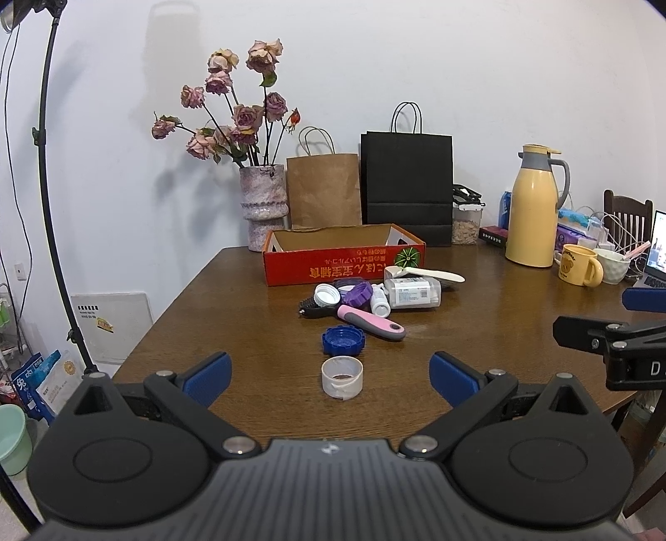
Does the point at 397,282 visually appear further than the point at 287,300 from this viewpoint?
No

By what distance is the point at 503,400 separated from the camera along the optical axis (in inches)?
2.98

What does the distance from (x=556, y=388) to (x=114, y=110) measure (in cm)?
122.6

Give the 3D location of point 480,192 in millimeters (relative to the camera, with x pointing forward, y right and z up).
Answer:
(934, 500, 287)

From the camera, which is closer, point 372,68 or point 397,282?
point 397,282

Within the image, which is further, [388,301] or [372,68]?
[372,68]

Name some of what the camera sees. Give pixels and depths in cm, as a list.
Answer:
- yellow thermos (534,212): 63.3 cm

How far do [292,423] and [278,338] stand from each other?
0.533 ft

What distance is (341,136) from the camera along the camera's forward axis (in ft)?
2.810

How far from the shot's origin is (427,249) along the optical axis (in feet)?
2.756

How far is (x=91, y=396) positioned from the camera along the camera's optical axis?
2.73 inches

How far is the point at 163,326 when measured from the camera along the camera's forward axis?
1.492ft

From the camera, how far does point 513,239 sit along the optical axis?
0.706 meters

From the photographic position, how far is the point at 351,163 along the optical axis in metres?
0.836

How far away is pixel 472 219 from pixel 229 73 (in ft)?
2.840

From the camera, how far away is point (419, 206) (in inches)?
32.53

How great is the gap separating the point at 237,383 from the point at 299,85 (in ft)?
2.732

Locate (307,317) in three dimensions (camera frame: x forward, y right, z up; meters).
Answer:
(0.480, -0.037, -0.062)
